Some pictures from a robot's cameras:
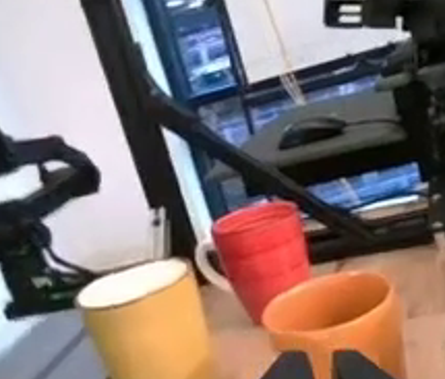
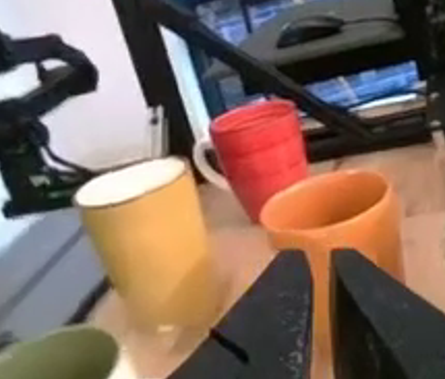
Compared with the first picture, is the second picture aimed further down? yes
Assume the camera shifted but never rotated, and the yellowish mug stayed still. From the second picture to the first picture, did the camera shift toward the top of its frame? yes
